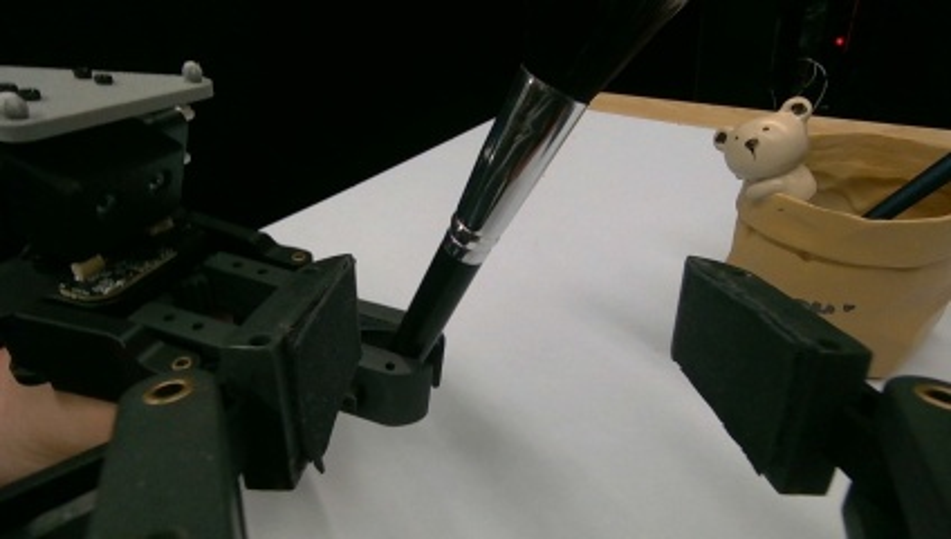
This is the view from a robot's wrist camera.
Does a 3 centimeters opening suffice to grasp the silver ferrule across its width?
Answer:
Yep
